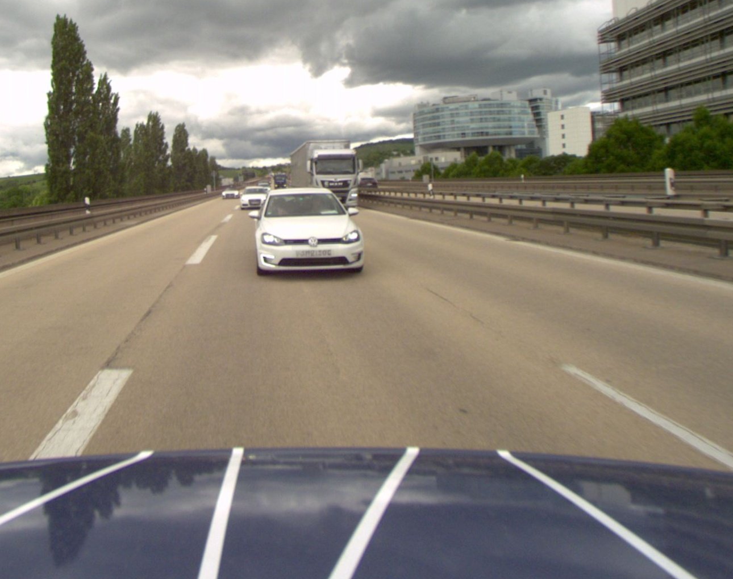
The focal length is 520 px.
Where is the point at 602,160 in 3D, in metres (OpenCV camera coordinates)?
(20.04, -11.92, 51.31)

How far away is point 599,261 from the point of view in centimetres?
1104

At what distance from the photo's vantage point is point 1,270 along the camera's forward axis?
9.21 meters

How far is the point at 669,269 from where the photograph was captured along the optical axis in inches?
389

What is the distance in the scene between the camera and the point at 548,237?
14.1 metres

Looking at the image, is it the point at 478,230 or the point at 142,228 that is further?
the point at 142,228

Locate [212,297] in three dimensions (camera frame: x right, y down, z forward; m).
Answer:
(-2.35, 0.15, 7.57)

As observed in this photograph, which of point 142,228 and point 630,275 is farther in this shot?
point 142,228

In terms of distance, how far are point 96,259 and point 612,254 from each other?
10.8 metres

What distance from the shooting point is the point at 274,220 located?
33.8ft

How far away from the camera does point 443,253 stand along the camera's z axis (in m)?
12.4

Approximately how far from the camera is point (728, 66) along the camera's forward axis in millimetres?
59242

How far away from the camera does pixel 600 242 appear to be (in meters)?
12.9

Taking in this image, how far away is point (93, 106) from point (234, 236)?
38803 millimetres

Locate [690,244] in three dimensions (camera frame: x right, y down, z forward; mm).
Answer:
(4881, -848, 9712)

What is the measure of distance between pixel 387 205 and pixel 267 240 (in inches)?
840

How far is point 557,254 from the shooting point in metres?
12.1

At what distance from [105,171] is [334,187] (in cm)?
2969

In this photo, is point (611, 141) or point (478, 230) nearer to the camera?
point (478, 230)

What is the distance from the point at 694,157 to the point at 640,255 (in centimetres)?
3412

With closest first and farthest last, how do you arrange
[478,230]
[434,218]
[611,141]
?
[478,230] < [434,218] < [611,141]

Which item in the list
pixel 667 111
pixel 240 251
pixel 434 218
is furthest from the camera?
pixel 667 111

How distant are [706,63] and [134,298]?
72883mm
